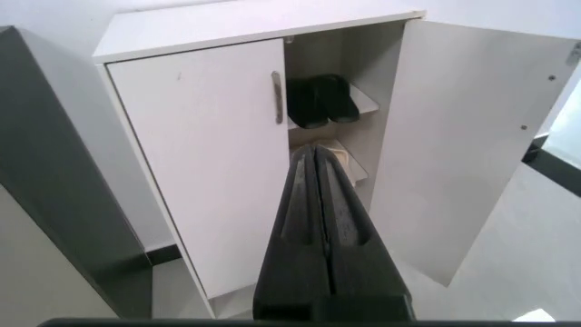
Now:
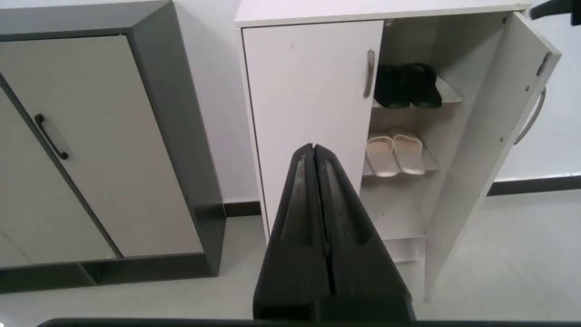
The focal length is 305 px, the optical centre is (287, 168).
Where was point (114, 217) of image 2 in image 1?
out of view
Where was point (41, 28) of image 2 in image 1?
out of view
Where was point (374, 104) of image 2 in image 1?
[290, 126]
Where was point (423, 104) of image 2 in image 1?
[342, 120]
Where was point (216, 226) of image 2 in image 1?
[141, 279]
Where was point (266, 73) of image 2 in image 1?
[153, 112]
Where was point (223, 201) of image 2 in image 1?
[145, 249]
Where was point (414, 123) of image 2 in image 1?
[336, 131]
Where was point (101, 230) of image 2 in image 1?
out of view
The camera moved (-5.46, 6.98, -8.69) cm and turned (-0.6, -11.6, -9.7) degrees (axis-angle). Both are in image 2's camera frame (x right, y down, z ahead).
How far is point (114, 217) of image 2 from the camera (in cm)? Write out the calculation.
In image 1: out of view, so can't triangulate
Estimated depth ≈ 87.1 cm
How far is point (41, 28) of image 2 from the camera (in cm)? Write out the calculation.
In image 1: out of view, so can't triangulate
Estimated depth ≈ 58.7 cm
